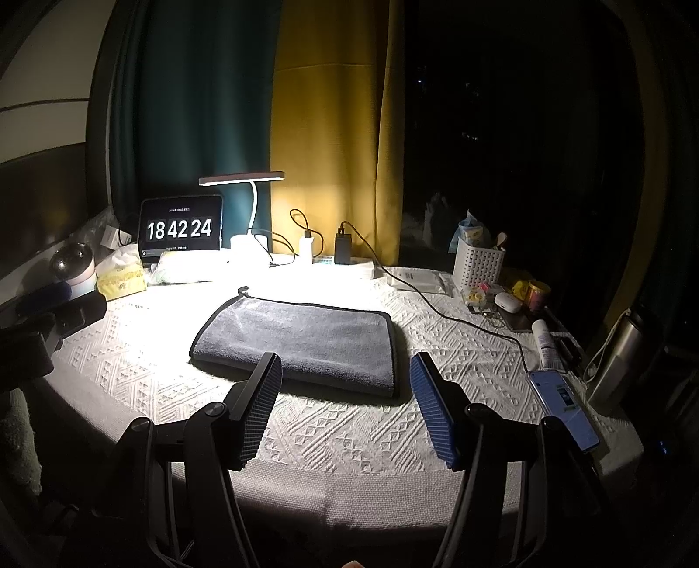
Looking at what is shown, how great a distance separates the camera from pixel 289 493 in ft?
0.621

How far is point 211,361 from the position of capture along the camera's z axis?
33.0 cm

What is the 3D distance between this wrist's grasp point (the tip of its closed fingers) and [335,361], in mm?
228

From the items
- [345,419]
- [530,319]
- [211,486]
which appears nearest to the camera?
[211,486]

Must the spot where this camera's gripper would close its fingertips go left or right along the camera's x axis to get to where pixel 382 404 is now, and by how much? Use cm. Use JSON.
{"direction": "right", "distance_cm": 4.2}

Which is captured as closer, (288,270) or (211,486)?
(211,486)

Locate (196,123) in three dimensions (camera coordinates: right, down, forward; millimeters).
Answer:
(-382, -418, 511)

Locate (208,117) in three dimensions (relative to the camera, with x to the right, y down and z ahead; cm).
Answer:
(-35.2, -43.0, 51.4)

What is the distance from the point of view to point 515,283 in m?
0.554

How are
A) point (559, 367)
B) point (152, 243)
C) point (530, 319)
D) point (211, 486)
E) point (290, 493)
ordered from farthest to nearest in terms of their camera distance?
point (152, 243) → point (530, 319) → point (559, 367) → point (290, 493) → point (211, 486)

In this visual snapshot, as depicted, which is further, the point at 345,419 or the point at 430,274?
the point at 430,274

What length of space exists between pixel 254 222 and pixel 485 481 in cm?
71.3

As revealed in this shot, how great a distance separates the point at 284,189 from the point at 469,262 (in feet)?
1.551

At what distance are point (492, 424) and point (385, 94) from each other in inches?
25.60

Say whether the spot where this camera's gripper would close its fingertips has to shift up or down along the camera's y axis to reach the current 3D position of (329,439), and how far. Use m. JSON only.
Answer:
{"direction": "down", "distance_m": 0.127}

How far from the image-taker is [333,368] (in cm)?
32.4

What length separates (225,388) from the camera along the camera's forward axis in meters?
0.303

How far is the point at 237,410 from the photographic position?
74mm

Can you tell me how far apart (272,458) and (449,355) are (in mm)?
291

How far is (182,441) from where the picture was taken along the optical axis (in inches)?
2.38

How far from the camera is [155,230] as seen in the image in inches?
22.58

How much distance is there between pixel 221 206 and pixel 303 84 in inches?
14.75

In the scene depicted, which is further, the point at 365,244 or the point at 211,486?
the point at 365,244

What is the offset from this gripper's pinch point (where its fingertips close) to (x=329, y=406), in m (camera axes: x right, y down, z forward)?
(-0.022, 0.106, 0.167)

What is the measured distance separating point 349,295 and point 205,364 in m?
0.303

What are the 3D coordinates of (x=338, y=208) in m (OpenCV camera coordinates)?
(-0.020, -0.193, 0.639)

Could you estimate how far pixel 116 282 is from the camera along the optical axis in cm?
41.5
